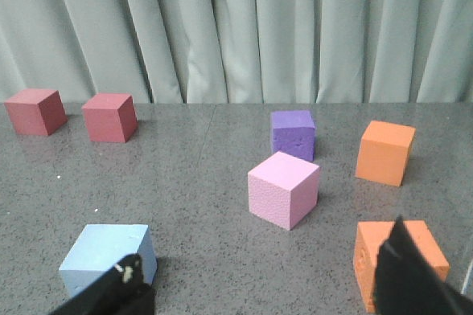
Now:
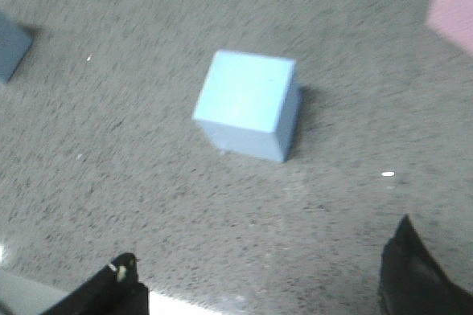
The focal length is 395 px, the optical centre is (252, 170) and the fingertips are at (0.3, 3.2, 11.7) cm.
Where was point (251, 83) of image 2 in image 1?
[113, 241]
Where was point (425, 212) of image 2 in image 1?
out of view
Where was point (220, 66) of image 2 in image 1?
[87, 233]
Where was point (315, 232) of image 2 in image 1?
out of view
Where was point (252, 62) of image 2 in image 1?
[115, 228]
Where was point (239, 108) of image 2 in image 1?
[99, 258]
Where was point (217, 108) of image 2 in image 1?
[80, 260]
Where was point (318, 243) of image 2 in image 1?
out of view
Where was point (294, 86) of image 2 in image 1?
[149, 243]
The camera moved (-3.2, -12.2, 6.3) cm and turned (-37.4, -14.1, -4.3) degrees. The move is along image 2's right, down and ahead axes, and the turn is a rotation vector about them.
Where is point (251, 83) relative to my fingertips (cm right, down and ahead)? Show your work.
Same point in image 1: (113, 241)
Lens distortion: small
With the camera's turn undone = (113, 241) rotated by (37.4, 14.1, 4.3) degrees = (215, -39)
Parallax in y = -39 - 83 = -122 px
Pixels from centre = -39 - 170 = -209 px
Depth = (focal length * move down - pixels from centre * move ahead) / parallax = (395 * (-12.2) - (-209) * 6.3) / (-122) = (-4819 - (-1316.7)) / (-122) = -3502.3 / (-122) = 28.7 cm
Right of the camera = (x - centre x) * depth / focal length = (251 - 252) * 28.7 / 395 = -0.1 cm
Down from the camera = (y - centre y) * depth / focal length = (83 - 170) * 28.7 / 395 = -6.3 cm
From the fingertips = (right, down, depth) - fingertips = (-0.1, -6.3, 28.7) - (0.3, 3.2, 11.7) = (-0.4, -9.5, 17.0) cm
Between the fingers? no
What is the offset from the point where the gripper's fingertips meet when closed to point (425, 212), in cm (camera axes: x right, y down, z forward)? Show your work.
Same point in image 1: out of view, so can't triangulate
Depth by eye: about 28.8 cm
Right of the camera = (x - centre x) * depth / focal length = (425 - 252) * 28.8 / 395 = 12.6 cm
Down from the camera = (y - centre y) * depth / focal length = (212 - 170) * 28.8 / 395 = 3.1 cm
From the fingertips = (right, down, depth) - fingertips = (12.6, 3.1, 28.8) - (0.3, 3.2, 11.7) = (12.3, -0.1, 17.1) cm
Between the fingers? no
